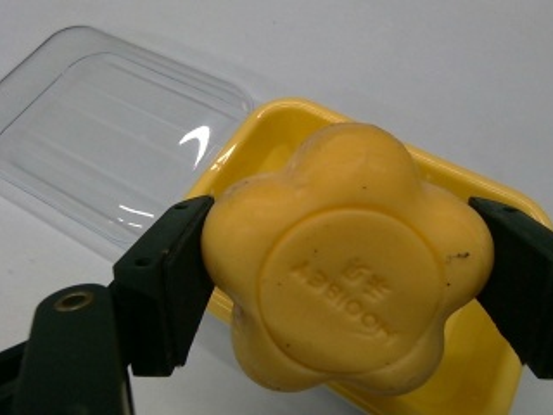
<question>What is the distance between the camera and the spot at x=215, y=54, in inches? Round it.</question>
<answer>9</answer>
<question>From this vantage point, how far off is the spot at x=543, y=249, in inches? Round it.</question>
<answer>3</answer>
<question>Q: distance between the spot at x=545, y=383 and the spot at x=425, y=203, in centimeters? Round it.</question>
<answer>13</answer>
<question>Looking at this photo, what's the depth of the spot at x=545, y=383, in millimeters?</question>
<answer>140</answer>
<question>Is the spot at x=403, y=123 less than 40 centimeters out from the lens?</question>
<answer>yes</answer>
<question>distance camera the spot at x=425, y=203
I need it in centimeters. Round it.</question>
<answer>7</answer>
